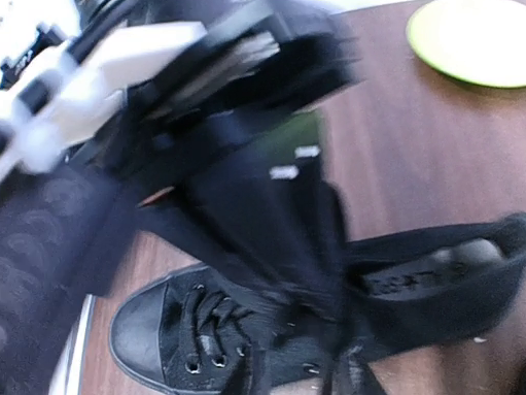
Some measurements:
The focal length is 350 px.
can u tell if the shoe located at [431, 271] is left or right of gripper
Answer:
right
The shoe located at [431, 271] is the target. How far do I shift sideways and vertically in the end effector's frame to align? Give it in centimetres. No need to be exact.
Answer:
right: 6 centimetres and down: 2 centimetres
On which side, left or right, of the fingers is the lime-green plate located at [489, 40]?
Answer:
right
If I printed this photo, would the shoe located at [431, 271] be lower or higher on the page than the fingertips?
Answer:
higher
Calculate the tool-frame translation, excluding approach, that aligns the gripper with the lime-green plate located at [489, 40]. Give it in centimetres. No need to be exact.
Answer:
right: 19 centimetres and up: 9 centimetres
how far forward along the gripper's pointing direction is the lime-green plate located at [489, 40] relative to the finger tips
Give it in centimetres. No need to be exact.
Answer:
26 centimetres
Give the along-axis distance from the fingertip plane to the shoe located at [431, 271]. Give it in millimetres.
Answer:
63 millimetres
